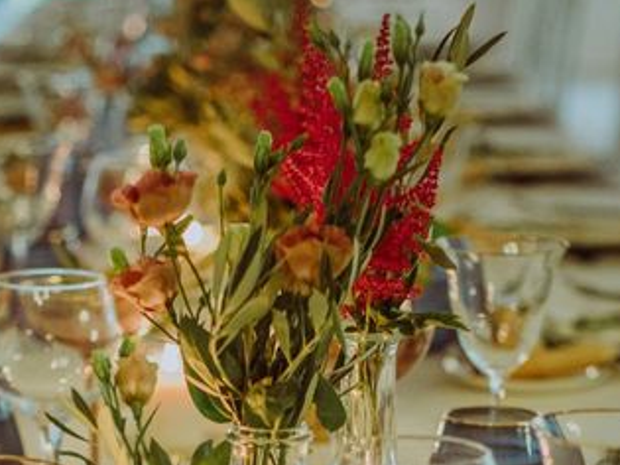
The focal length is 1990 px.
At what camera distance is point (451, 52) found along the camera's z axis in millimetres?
1133

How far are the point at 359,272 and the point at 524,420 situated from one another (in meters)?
0.33

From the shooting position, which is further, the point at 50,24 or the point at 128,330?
the point at 50,24

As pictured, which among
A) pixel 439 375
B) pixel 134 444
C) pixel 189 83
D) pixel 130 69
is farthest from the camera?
pixel 130 69

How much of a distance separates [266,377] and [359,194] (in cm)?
12

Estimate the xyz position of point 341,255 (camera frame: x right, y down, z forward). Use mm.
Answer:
(16, 12, 1029)

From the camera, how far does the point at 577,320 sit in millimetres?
2114

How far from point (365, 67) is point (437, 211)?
166 centimetres

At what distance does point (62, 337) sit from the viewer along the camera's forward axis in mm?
1419

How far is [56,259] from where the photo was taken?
7.71ft

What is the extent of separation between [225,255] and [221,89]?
1.45 meters

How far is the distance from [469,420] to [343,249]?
0.38 metres

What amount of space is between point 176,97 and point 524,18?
4626 mm

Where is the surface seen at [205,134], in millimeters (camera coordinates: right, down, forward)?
(-117, -109, 2224)

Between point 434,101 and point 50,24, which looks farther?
point 50,24

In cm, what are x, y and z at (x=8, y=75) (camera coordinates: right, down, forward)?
(-69, -36, 453)

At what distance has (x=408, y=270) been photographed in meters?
1.19

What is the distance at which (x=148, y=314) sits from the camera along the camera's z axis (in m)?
1.17

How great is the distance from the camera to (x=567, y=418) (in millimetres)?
1101

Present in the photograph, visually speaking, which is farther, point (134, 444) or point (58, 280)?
point (58, 280)

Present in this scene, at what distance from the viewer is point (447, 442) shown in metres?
1.07

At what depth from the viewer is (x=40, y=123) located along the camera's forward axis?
10.3 ft

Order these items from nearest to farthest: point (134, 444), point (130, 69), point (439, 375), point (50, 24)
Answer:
point (134, 444) → point (439, 375) → point (130, 69) → point (50, 24)
